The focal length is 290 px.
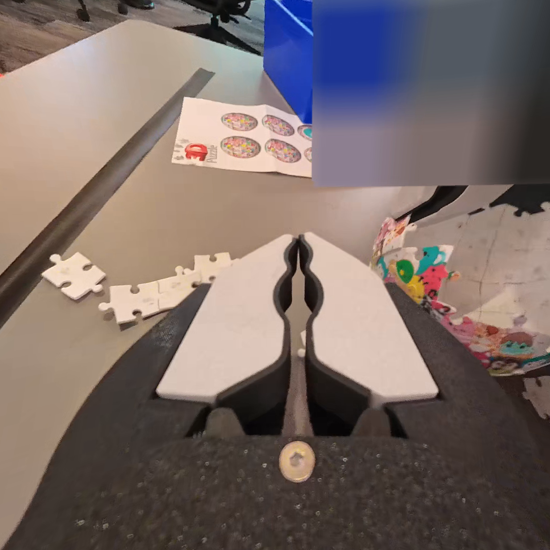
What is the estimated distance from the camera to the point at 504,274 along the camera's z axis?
0.685ft

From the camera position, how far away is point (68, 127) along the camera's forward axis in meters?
0.302

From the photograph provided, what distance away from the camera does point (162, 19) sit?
7.744 feet

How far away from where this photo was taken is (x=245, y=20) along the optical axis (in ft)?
9.096

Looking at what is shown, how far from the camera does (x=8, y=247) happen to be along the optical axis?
8.46 inches

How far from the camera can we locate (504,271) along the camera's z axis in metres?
0.209

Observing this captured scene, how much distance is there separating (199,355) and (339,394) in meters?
0.035

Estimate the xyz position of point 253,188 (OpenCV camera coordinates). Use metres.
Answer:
(-0.018, -0.089, 0.297)

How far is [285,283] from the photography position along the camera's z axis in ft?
0.327

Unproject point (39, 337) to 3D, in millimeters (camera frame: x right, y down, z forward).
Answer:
(-132, 34, 185)

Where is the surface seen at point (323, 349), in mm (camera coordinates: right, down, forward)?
(13, 18, 73)

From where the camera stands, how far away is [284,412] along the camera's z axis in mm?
179

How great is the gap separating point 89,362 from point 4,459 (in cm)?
4.9

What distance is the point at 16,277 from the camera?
204 millimetres

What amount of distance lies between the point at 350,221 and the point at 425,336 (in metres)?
0.234

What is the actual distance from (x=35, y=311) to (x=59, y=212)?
87 mm

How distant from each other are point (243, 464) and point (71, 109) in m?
0.396

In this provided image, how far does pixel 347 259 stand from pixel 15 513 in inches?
6.93
